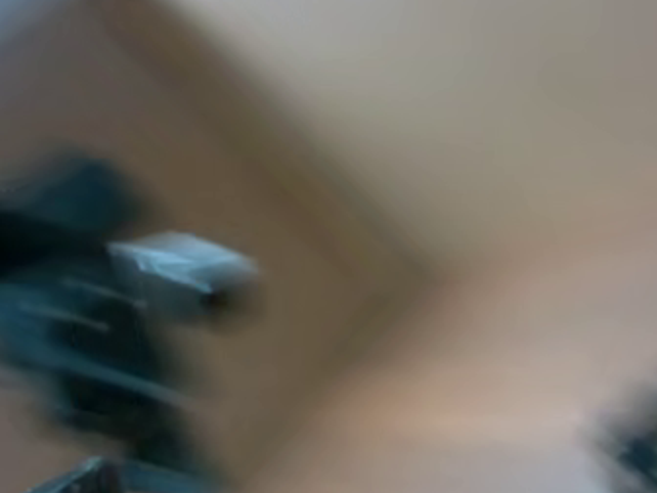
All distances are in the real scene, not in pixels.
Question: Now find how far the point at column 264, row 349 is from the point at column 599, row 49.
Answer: 67.5 cm

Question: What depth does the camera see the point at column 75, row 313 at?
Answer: 31.6 cm

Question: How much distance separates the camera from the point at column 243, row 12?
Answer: 103.1 cm

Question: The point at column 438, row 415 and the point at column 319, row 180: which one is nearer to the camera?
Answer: The point at column 438, row 415

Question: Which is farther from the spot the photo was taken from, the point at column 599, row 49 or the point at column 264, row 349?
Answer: The point at column 264, row 349

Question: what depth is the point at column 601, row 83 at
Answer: 66.2 cm

